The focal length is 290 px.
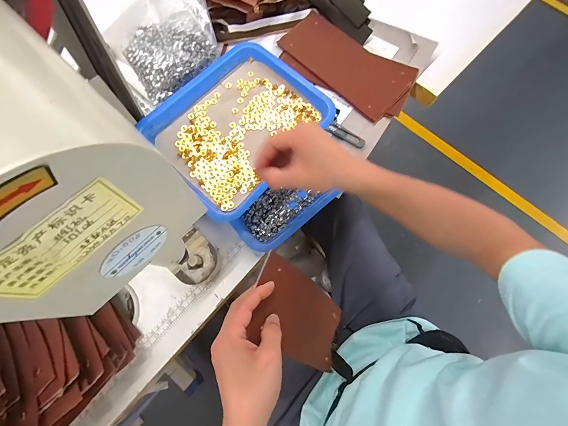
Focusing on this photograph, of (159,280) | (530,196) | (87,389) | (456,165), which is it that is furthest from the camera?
(530,196)

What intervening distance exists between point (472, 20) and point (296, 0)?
0.726 metres

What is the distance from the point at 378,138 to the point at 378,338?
36.4cm

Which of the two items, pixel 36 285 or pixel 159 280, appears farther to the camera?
pixel 159 280

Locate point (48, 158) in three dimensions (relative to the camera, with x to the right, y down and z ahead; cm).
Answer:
(-9.1, -2.1, 11.1)

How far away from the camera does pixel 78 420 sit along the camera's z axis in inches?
15.13

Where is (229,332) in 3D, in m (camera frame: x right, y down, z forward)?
(-0.056, 0.124, 0.297)

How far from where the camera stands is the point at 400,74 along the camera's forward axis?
54.8 cm

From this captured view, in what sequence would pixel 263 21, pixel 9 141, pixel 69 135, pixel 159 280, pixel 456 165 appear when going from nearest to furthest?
pixel 9 141
pixel 69 135
pixel 159 280
pixel 263 21
pixel 456 165

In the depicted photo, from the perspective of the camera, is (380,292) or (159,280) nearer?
(159,280)

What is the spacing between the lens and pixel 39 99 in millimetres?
148

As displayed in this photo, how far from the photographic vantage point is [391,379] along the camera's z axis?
1.187ft

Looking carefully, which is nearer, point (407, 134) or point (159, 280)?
point (159, 280)

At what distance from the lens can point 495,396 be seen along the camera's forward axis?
9.33 inches

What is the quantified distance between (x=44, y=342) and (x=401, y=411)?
1.432 ft

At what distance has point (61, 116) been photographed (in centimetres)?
14.7

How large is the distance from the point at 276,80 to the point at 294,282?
1.167 ft

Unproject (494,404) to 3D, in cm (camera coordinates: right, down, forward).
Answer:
(17.0, 15.4, 23.1)

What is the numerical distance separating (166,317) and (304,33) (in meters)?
0.576

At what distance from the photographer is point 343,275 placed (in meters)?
0.634

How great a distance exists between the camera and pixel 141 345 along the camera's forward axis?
42.8cm

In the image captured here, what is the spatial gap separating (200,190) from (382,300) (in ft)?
1.404

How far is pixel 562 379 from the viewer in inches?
8.52
